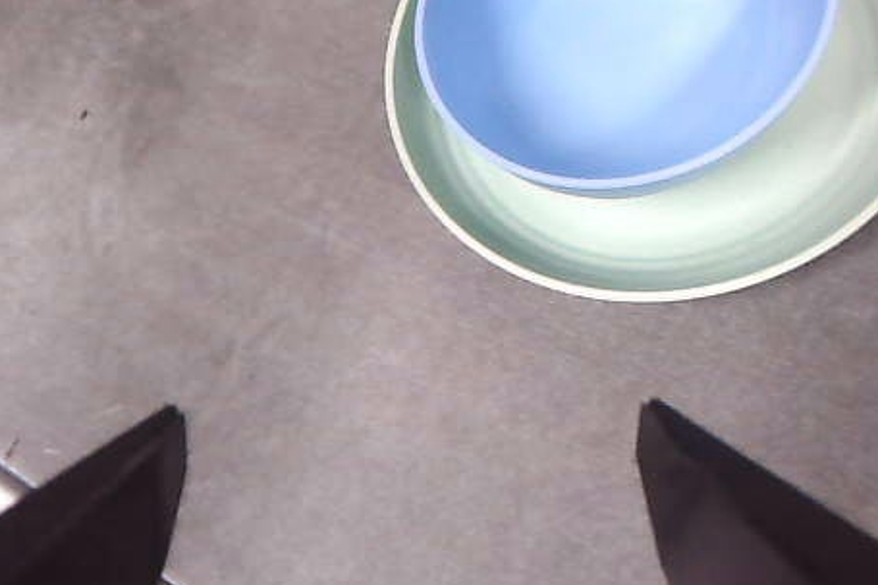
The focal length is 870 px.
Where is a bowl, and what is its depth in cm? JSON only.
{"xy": [628, 2], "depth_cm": 35.5}
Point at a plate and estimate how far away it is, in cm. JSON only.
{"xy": [859, 149], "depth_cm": 29.8}
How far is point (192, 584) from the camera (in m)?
0.327
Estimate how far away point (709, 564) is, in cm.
9.9
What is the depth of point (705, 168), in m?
0.274
